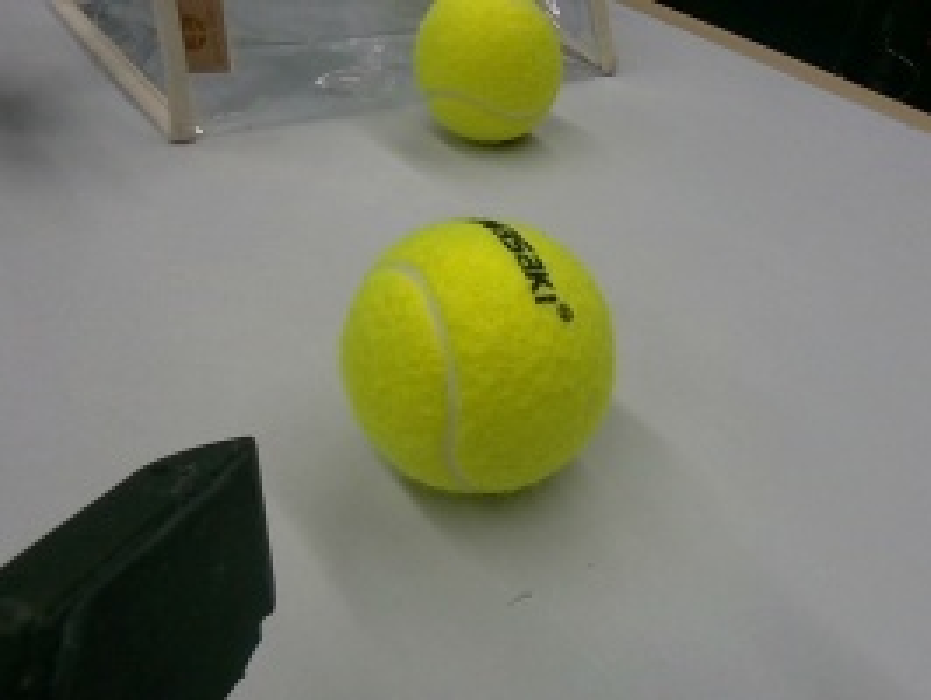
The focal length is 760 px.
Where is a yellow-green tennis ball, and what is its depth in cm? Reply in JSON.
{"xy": [488, 54], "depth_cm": 31.3}
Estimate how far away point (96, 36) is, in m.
0.400
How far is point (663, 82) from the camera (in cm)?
45.0
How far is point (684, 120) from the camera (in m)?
0.409
